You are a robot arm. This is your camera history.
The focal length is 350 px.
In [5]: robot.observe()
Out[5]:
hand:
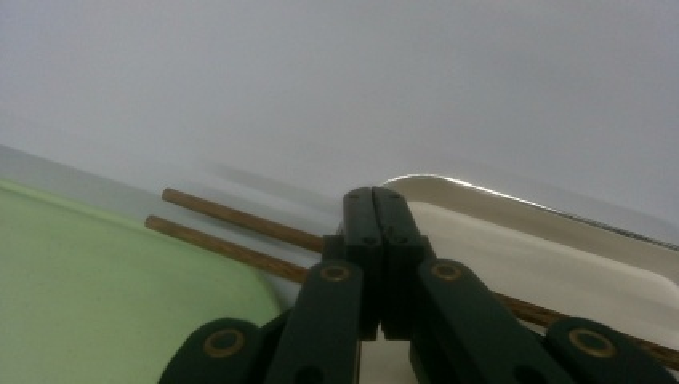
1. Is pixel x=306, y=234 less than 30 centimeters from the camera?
yes
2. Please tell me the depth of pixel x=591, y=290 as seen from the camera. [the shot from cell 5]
12.6 centimeters
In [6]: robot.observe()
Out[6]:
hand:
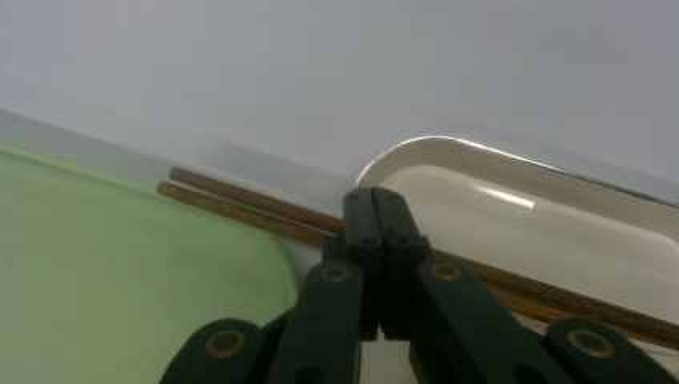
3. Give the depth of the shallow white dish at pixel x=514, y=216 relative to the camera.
13.0 centimeters
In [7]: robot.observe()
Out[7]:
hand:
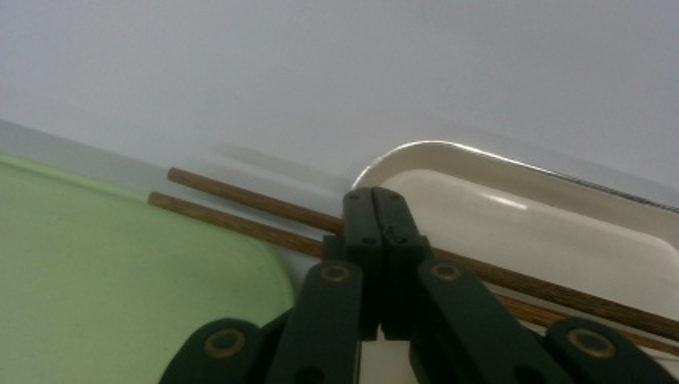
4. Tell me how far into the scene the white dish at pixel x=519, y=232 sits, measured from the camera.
13.0 centimeters
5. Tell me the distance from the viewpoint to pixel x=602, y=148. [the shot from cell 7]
13.2 centimeters
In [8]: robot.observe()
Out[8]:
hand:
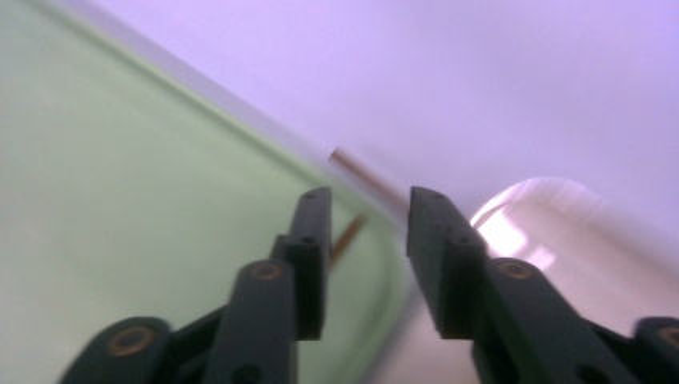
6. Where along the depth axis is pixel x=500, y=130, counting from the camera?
15.2 centimeters
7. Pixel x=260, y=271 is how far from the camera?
6.9 centimeters
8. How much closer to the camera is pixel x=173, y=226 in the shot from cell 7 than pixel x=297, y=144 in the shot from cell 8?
2.4 centimeters
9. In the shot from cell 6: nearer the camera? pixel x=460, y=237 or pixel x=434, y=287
pixel x=434, y=287
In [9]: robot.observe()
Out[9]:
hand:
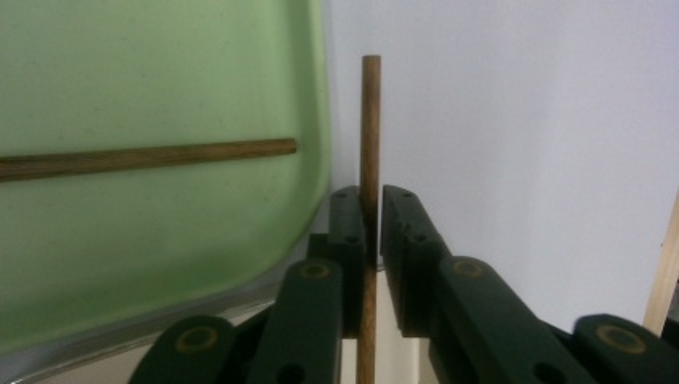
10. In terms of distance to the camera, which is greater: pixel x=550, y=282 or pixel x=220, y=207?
pixel x=550, y=282
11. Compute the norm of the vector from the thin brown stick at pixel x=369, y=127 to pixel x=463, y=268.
3.9 centimeters
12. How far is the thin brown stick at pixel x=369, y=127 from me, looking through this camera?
8.5 centimeters
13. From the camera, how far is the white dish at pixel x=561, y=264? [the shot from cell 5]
12.7 centimeters
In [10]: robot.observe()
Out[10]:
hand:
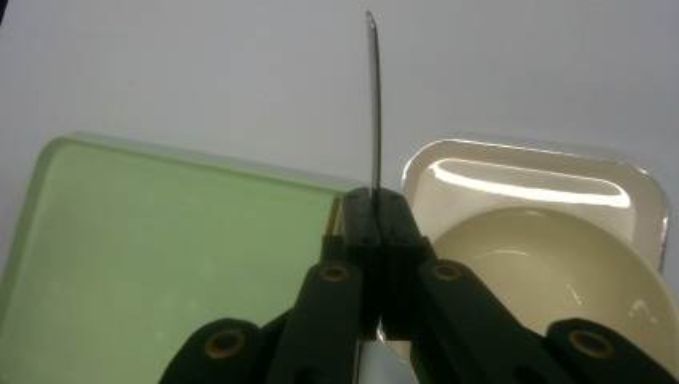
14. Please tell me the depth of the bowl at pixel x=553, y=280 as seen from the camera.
21.7 centimeters
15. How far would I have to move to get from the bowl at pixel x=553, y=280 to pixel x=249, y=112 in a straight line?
26.3 centimeters
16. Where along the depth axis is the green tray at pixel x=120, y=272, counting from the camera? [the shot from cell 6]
12.8 centimeters
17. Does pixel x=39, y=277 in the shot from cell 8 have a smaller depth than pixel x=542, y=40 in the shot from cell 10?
yes
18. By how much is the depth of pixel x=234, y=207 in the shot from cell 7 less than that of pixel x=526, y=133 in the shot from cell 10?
10.2 centimeters
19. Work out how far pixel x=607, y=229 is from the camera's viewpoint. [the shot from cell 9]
18.9 centimeters
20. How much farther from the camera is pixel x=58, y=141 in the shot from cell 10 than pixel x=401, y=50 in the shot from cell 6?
24.8 centimeters
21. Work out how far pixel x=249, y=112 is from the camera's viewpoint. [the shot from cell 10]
30.6 centimeters
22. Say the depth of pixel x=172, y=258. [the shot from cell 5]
12.7 centimeters
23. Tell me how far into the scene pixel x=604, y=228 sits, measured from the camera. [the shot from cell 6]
13.0 centimeters
